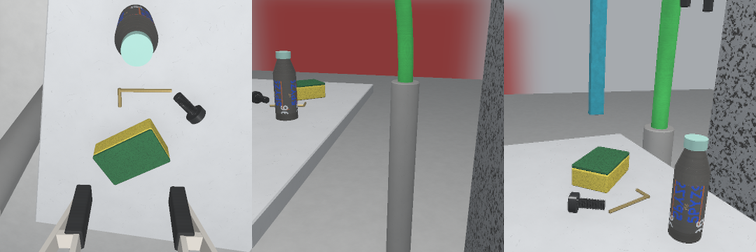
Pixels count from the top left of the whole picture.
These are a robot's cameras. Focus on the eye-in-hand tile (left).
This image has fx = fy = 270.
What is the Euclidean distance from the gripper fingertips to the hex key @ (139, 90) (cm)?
29.7
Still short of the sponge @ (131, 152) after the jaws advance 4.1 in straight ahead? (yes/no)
Yes
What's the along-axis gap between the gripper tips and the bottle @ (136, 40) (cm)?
15.4
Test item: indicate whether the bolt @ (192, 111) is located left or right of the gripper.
right
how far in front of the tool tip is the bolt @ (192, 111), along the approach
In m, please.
0.270
